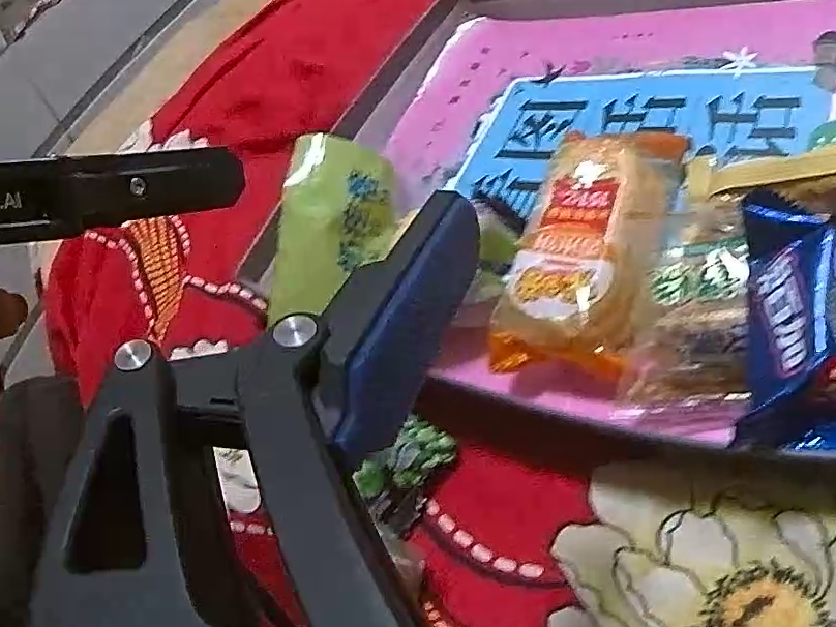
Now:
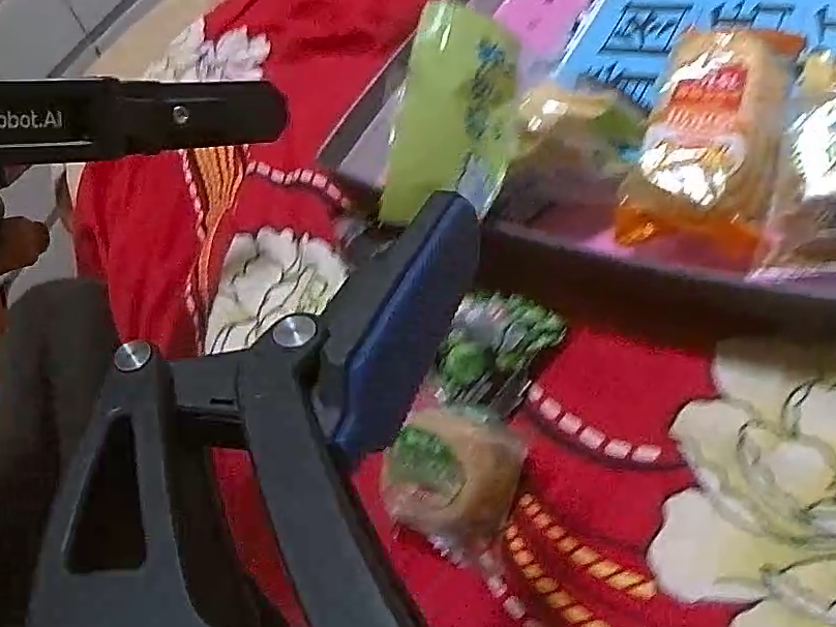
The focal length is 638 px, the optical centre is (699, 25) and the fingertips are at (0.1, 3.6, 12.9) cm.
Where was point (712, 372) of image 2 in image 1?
[589, 498]
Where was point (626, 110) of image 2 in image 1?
[503, 230]
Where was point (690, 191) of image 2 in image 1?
[555, 321]
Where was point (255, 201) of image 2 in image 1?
[191, 314]
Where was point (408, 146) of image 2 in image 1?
[290, 275]
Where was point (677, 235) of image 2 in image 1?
[547, 362]
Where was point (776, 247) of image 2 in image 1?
[643, 377]
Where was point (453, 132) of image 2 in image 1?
[327, 266]
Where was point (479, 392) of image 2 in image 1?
[380, 508]
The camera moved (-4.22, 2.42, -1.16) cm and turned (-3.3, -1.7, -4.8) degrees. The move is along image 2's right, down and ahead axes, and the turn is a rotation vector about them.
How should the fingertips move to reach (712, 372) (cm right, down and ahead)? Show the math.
Match in image 1: (589, 498)
Lens distortion: too large to triangulate
Depth by eye ≈ 16.7 cm
Right of the camera ≈ 0.4 cm
Down from the camera ≈ 10.2 cm
From the fingertips = (right, down, depth) - fingertips = (0.4, 10.2, 16.7) - (0.1, 3.6, 12.9) = (0.3, 6.6, 3.8) cm
Is that point where the fingertips would close? no
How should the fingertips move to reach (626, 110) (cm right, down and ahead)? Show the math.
Match in image 1: (503, 230)
Lens distortion: too large to triangulate
Depth by eye ≈ 22.2 cm
Right of the camera = (x - centre x) * depth / focal length = (626 - 699) * 22.2 / 638 = -2.5 cm
Down from the camera = (y - centre y) * depth / focal length = (110 - 25) * 22.2 / 638 = 3.0 cm
From the fingertips = (right, down, depth) - fingertips = (-2.5, 3.0, 22.2) - (0.1, 3.6, 12.9) = (-2.6, -0.6, 9.3) cm
Is that point where the fingertips would close? no
